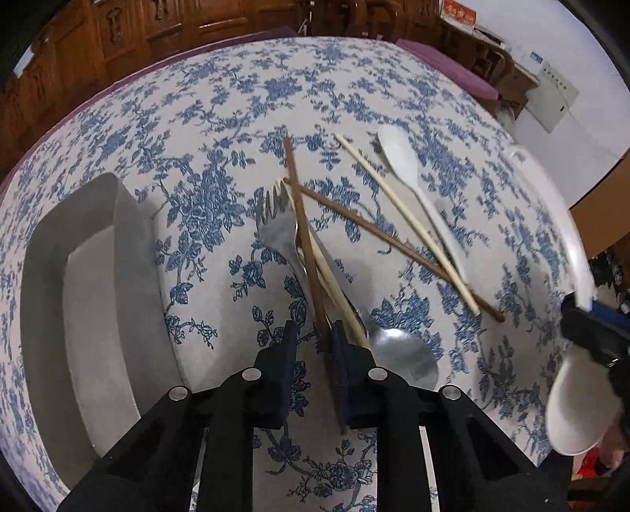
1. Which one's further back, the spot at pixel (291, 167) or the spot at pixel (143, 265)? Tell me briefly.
The more distant is the spot at pixel (291, 167).
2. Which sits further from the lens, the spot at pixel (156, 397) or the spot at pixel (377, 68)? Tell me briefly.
The spot at pixel (377, 68), I'd say.
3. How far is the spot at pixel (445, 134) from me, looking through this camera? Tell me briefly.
About 23 centimetres from the camera.
